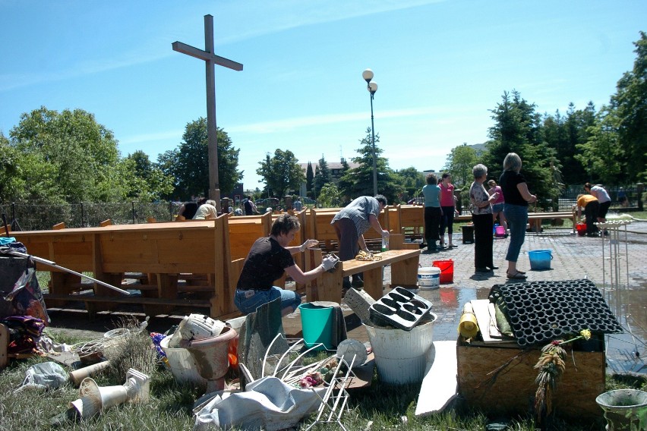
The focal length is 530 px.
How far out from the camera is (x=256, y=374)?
13.0 ft

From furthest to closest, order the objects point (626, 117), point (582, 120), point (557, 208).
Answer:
point (582, 120)
point (626, 117)
point (557, 208)

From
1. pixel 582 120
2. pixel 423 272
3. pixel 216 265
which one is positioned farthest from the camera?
pixel 582 120

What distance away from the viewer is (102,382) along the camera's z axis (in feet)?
14.7

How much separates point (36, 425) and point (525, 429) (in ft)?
10.6

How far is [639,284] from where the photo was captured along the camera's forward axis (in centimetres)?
734

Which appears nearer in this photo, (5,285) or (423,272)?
(5,285)

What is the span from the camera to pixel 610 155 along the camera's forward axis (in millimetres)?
49875

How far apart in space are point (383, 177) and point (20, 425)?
3587 centimetres

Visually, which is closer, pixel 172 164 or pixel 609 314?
pixel 609 314

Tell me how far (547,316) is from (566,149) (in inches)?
2819

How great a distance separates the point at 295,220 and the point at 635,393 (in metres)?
3.20

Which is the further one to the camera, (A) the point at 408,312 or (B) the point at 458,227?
(B) the point at 458,227

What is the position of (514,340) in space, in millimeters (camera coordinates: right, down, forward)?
(1222, 799, 3395)

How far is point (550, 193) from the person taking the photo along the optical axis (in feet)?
86.7

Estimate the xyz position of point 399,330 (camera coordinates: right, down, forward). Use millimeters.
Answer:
(561, 855, 3941)

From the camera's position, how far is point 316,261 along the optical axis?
6.59 meters

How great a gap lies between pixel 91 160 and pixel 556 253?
91.2 ft

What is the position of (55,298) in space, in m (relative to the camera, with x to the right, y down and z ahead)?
(-3.85, 1.20, 7.64)

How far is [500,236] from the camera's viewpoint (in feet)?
50.6

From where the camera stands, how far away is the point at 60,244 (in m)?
8.04

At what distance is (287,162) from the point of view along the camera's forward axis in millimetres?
77375

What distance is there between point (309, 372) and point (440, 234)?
10517mm
